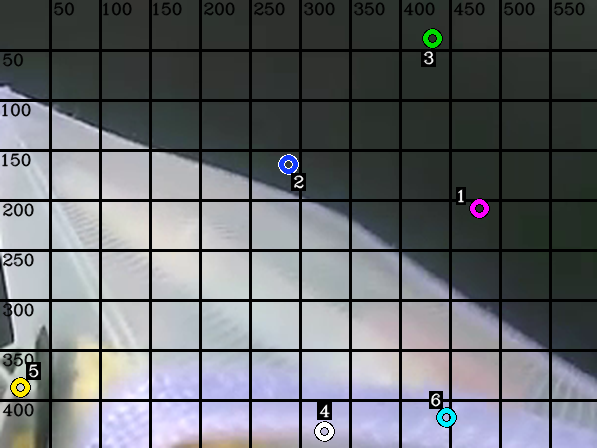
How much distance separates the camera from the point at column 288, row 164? 35.0 cm
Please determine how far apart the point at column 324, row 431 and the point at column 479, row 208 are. 26.7 cm
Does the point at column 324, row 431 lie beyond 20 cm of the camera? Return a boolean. false
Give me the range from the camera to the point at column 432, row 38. 38.1 cm
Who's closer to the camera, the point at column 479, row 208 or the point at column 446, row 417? the point at column 446, row 417
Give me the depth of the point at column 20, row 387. 12.0 cm
